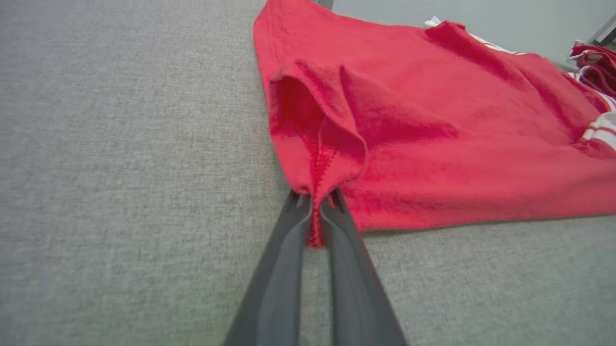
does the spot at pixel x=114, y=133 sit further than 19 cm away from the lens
no

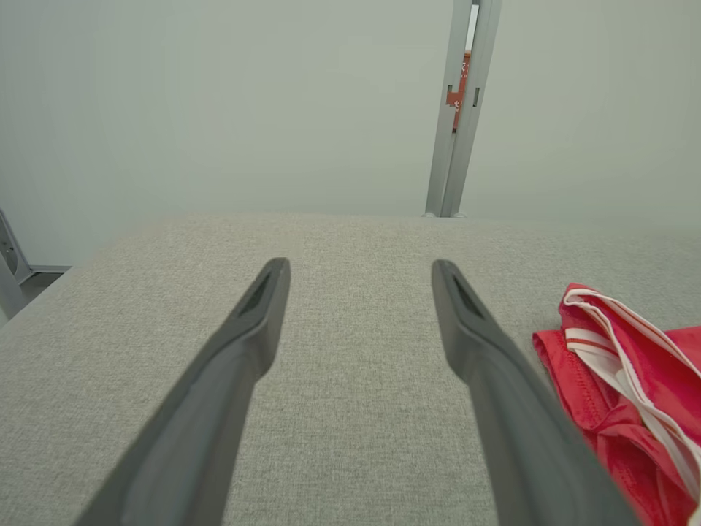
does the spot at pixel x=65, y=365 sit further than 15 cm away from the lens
yes

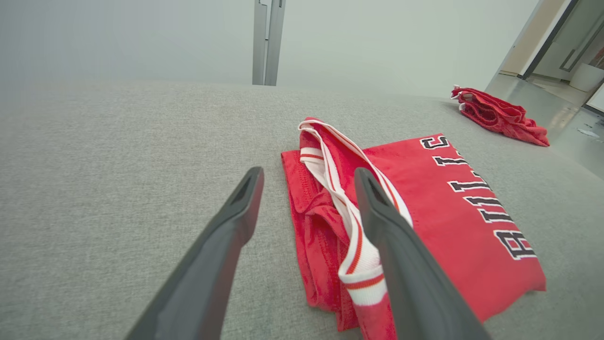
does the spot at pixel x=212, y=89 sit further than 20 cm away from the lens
yes

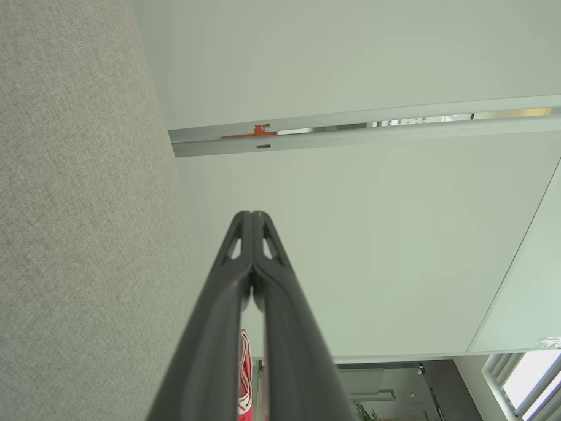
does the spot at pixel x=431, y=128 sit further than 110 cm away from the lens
no

